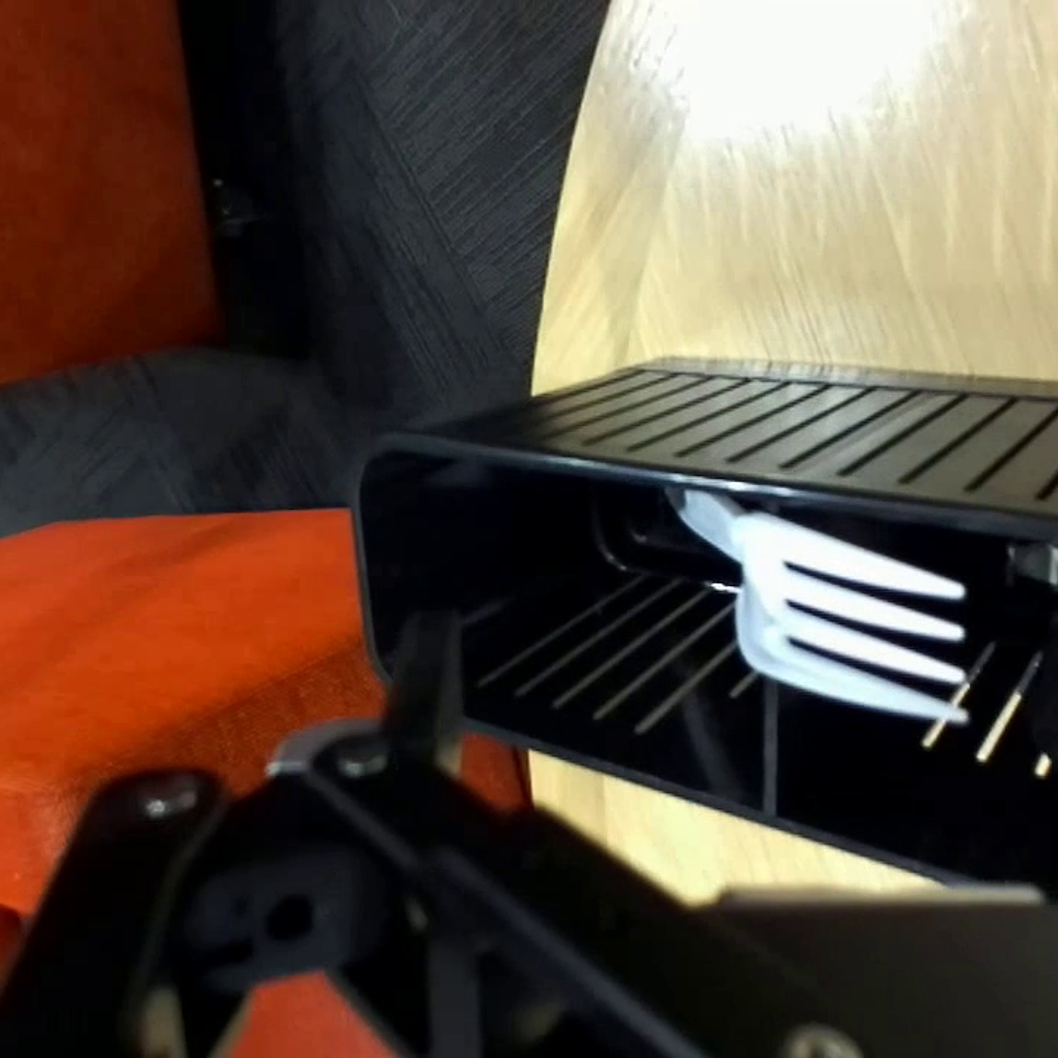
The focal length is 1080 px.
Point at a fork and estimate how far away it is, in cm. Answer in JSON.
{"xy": [769, 587], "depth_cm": 16.1}
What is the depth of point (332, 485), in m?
1.249
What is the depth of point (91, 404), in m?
1.498
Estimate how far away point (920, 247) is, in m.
0.244
